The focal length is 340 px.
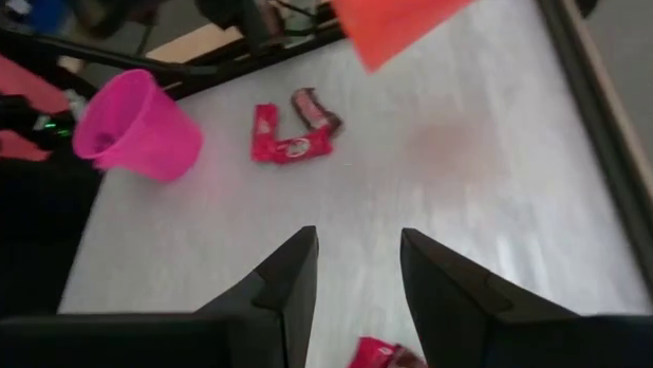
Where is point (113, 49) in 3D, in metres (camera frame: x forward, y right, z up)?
(0.550, -0.346, 0.219)

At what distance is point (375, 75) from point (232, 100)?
0.247 m

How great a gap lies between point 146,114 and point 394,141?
0.325 meters

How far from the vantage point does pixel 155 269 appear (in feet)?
1.572

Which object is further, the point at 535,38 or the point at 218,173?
the point at 218,173

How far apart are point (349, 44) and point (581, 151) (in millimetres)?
332

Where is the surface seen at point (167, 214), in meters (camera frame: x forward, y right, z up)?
(0.518, -0.242, -0.046)

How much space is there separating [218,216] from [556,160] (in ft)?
1.319

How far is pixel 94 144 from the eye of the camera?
1.663 ft

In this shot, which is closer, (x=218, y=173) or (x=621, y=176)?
(x=621, y=176)

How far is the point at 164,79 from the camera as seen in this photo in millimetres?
606

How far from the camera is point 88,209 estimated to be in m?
0.632

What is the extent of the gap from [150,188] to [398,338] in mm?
455

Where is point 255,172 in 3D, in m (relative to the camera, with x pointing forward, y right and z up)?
(0.477, -0.099, 0.016)

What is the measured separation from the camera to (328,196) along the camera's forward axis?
409 millimetres

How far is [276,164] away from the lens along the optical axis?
1.530 ft

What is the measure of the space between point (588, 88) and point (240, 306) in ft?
1.262

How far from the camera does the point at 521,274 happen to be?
0.955 ft

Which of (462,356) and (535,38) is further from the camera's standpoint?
(535,38)

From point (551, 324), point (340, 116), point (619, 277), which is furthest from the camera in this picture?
point (340, 116)

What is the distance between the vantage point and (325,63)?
510 millimetres

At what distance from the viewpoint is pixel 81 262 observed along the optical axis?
1.823ft

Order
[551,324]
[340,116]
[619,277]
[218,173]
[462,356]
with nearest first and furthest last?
[551,324], [462,356], [619,277], [340,116], [218,173]
